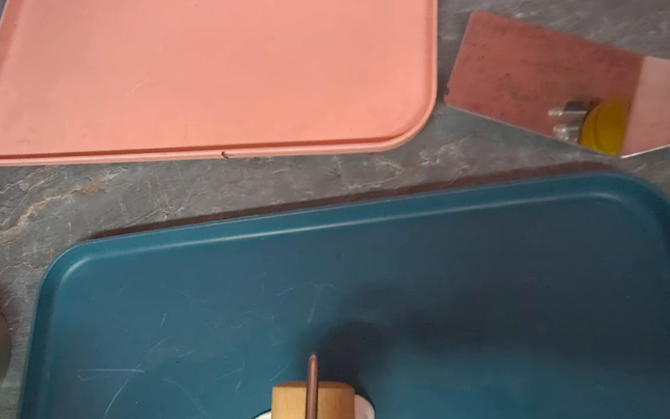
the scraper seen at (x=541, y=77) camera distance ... 10 in
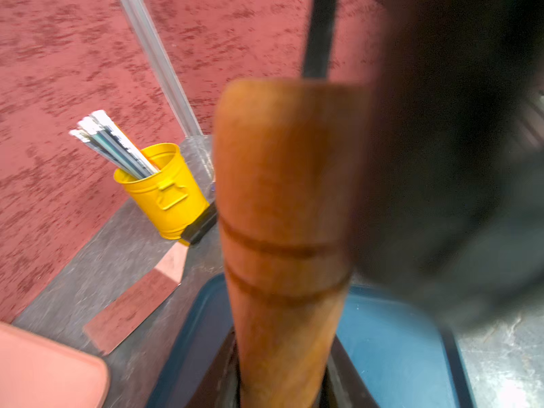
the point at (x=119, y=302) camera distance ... 12 in
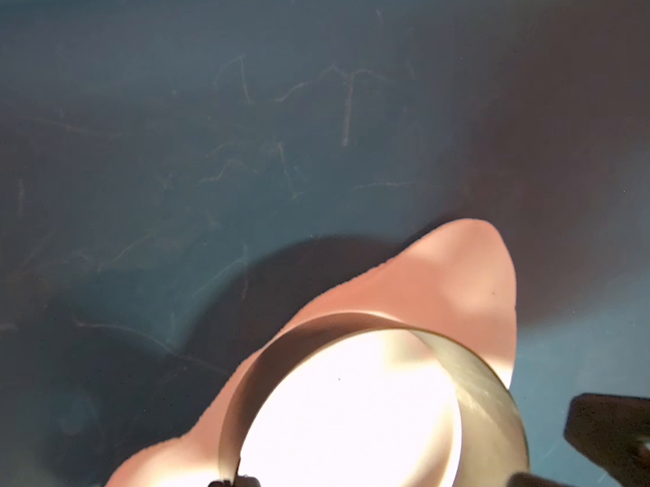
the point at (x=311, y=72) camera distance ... 5 in
